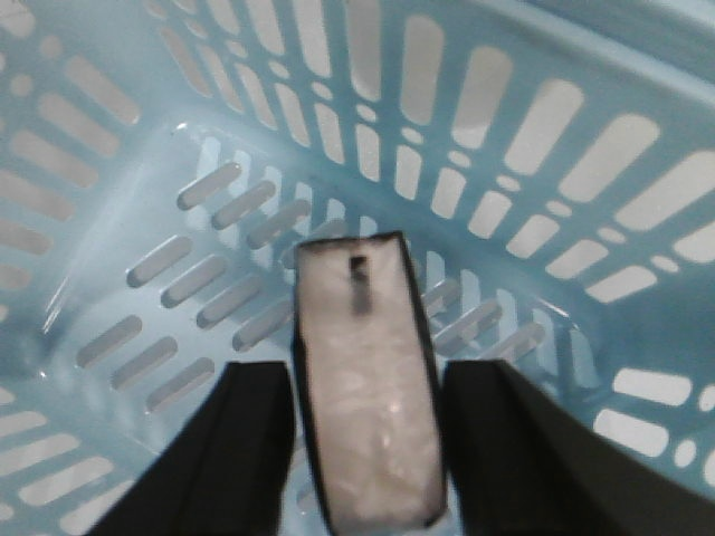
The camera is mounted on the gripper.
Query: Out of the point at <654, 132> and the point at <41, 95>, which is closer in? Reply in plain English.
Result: For the point at <654, 132> versus the point at <41, 95>, closer to the camera is the point at <654, 132>.
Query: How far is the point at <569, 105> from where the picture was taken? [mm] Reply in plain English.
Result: The point at <569, 105> is at a depth of 139 millimeters.
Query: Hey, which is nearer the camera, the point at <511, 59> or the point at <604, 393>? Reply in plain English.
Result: Between the point at <511, 59> and the point at <604, 393>, the lens is nearest to the point at <511, 59>.
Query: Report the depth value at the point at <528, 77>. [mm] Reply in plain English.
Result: In camera coordinates, the point at <528, 77> has a depth of 137 millimeters.
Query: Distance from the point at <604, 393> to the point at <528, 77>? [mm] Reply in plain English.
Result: Measured point to point, the point at <528, 77> and the point at <604, 393> are 160 millimeters apart.
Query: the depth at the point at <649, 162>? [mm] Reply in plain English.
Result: In this image, the depth of the point at <649, 162> is roughly 143 millimeters.
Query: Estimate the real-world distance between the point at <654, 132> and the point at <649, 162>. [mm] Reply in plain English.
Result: Measured in 3D, the distance from the point at <654, 132> to the point at <649, 162> is 14 millimeters.
